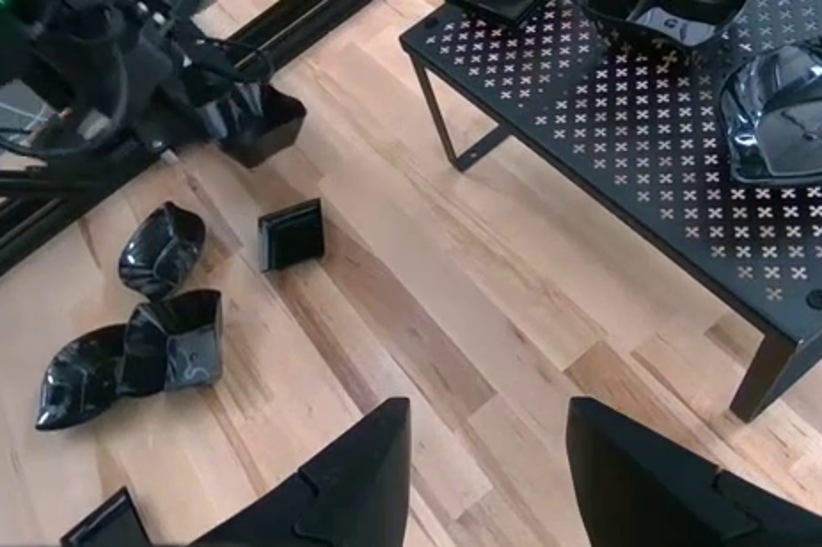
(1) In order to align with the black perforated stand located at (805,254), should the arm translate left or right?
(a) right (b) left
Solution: (a) right
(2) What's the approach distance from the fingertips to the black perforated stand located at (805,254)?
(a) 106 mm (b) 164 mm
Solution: (b) 164 mm
